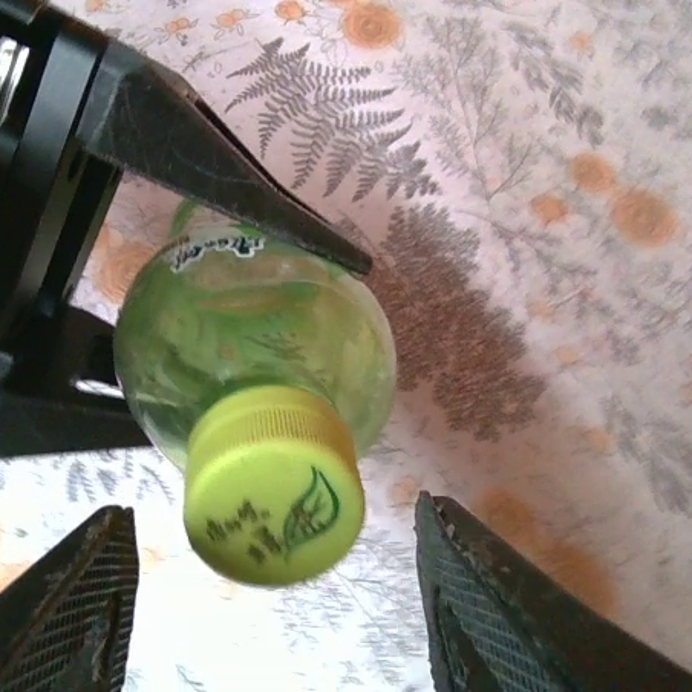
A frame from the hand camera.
1. If a loop walks image rows from top to bottom, which of the green bottle at pixel x=256, y=348 or the yellow-green cap at pixel x=273, y=496 does it hit first?
the green bottle
2. In a y-up frame laid over the photo, is the y component of the offset vector from the yellow-green cap at pixel x=273, y=496 toward the green bottle at pixel x=256, y=348 negative or positive?
positive
